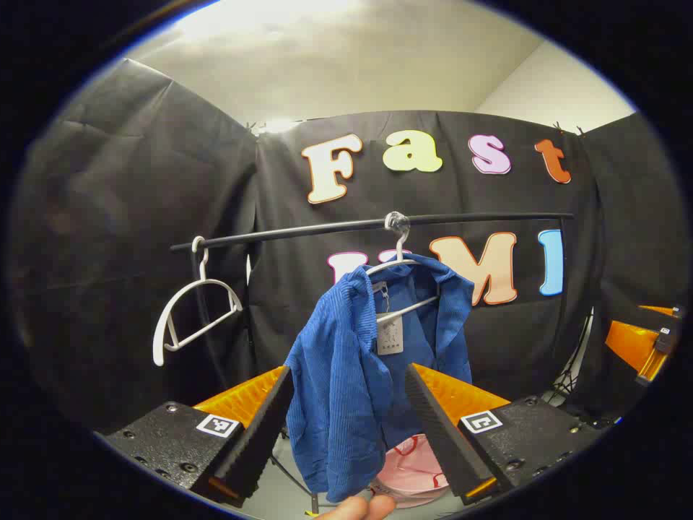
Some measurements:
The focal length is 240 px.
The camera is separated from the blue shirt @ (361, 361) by 29.1 centimetres.
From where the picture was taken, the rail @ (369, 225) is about 37.5 centimetres away.
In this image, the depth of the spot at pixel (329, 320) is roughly 27.1 centimetres.
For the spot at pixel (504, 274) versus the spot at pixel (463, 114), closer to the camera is the spot at pixel (504, 274).
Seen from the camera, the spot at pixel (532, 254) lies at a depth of 69.4 centimetres.
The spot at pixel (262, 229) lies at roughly 93.3 centimetres from the camera.
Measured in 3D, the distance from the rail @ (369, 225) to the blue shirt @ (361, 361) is 24.0 centimetres.
